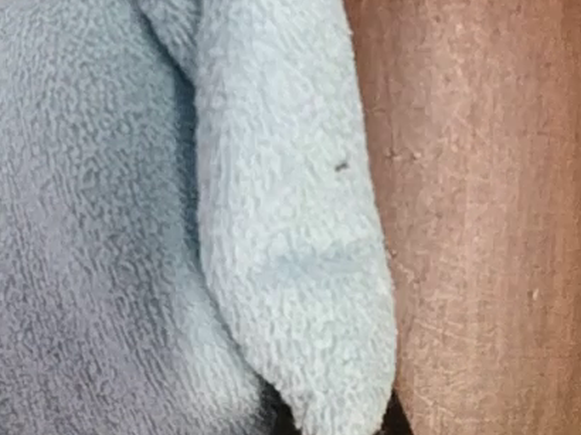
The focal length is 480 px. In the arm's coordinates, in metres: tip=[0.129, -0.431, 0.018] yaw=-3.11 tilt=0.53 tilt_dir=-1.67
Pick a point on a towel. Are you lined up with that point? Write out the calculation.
Towel: pixel (126, 237)
Where the gripper would land: (340, 403)
Offset right in the picture: about -0.041 m
Offset up in the picture: about 0.035 m
Picture right, in the arm's axes = (cos(yaw), sin(yaw)) = (cos(-3.11), sin(-3.11)) = (-1.000, -0.032)
Picture up, in the arm's axes = (-sin(yaw), cos(yaw)) = (0.032, -1.000)
Move = offset right * picture right + offset up * picture up = -0.041 * (-1.000, -0.032) + 0.035 * (0.032, -1.000) = (0.042, -0.034) m
New position = tip + move = (0.129, -0.431) + (0.042, -0.034) = (0.171, -0.465) m
Length of the move = sqrt(0.042^2 + (-0.034)^2) = 0.054 m
Lined up (within 0.02 m)? 0.054 >= 0.02, so no
